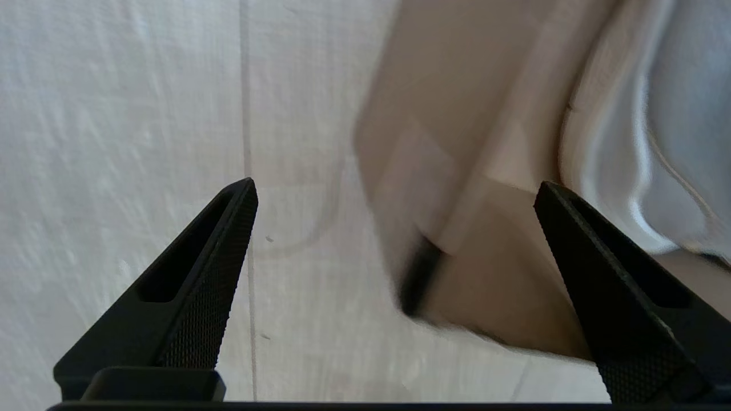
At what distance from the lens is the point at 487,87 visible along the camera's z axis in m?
0.170

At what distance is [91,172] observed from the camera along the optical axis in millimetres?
161

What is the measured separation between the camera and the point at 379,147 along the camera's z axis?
17.6 cm

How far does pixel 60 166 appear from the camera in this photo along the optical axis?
0.157m

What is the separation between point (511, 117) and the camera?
17.4cm

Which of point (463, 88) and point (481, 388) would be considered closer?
point (463, 88)

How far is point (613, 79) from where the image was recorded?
17.0cm

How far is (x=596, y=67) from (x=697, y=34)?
49mm

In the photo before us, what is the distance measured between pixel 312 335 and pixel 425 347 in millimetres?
77

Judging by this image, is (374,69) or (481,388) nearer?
(374,69)

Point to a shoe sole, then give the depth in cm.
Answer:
(639,143), 18.9 cm

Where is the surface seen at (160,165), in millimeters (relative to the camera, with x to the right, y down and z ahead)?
(-90, -19, 164)

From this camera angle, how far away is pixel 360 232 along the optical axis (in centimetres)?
19.7

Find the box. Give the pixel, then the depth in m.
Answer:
(457, 228), 0.205 m

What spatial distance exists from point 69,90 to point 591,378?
0.382 m

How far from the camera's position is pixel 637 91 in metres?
0.174

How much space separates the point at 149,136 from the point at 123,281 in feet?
0.269

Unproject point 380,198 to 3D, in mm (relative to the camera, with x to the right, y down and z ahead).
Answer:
(8, -5, 189)
